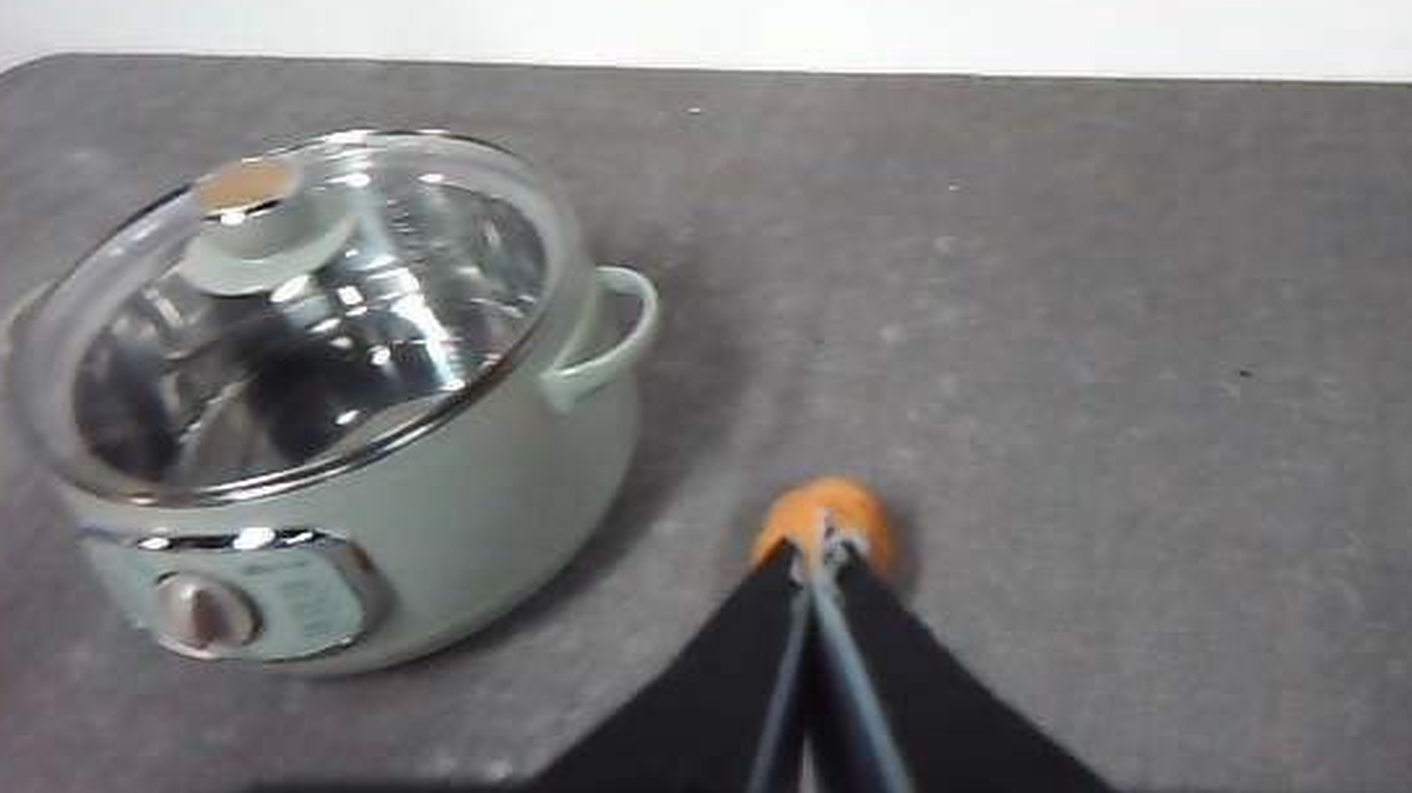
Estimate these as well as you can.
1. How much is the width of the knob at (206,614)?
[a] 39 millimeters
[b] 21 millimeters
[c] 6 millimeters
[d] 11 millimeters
[a] 39 millimeters
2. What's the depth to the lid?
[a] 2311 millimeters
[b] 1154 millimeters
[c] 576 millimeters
[c] 576 millimeters
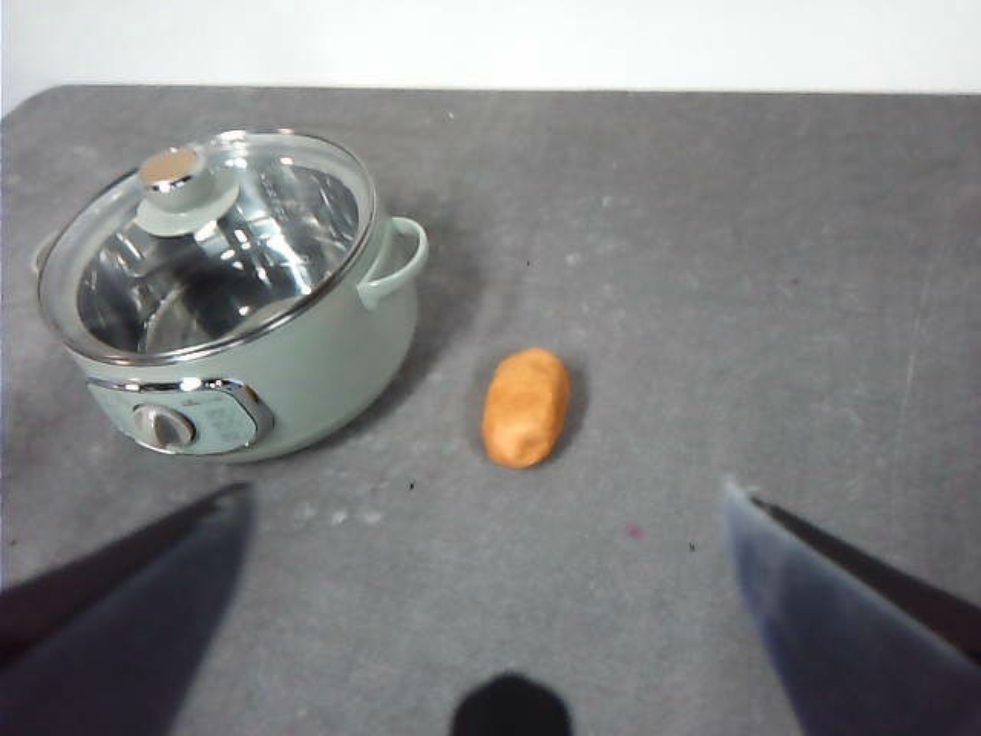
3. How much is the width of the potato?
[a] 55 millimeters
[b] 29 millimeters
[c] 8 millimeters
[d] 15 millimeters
[a] 55 millimeters
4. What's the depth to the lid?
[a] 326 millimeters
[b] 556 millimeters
[b] 556 millimeters
